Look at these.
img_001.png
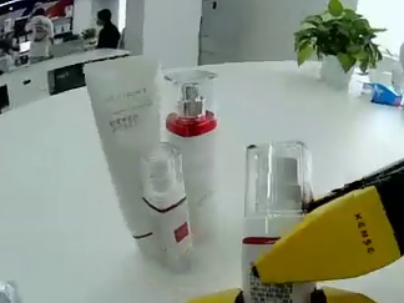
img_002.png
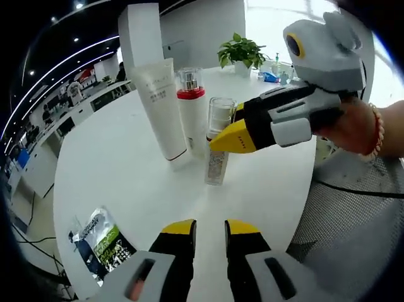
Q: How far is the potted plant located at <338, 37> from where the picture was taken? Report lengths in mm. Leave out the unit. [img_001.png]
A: 856
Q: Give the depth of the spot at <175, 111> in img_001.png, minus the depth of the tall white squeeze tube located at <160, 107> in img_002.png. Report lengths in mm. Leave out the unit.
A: 70
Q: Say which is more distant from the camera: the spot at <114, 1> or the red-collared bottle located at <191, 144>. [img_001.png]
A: spot at <114, 1>
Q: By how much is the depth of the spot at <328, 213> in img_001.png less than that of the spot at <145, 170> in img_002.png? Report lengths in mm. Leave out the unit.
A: 177
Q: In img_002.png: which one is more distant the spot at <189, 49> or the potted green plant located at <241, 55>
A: spot at <189, 49>
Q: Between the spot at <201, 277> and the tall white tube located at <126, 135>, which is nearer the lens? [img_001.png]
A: tall white tube located at <126, 135>
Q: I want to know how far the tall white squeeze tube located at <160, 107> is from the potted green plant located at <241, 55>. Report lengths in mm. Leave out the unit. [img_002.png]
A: 973
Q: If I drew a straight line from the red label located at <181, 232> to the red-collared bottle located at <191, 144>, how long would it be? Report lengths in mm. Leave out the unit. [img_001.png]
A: 74
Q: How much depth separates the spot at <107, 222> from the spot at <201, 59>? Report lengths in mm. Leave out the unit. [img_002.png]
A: 2061
